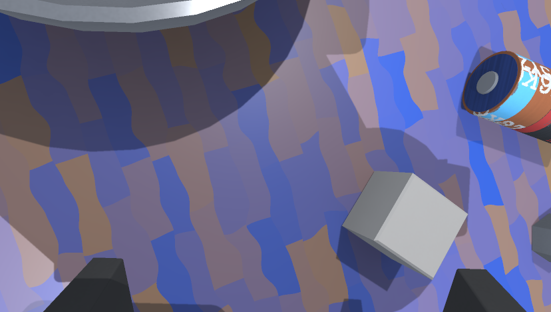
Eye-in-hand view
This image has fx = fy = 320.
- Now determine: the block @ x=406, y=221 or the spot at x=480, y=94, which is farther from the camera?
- That would be the spot at x=480, y=94.
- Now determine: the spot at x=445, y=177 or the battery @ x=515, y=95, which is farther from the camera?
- That would be the spot at x=445, y=177.
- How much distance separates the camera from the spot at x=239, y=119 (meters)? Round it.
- Maybe 0.12 m.
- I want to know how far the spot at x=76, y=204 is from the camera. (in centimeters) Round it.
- 11 cm, roughly.
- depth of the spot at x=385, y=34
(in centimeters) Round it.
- 13 cm or so.
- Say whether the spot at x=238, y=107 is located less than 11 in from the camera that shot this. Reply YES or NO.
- YES
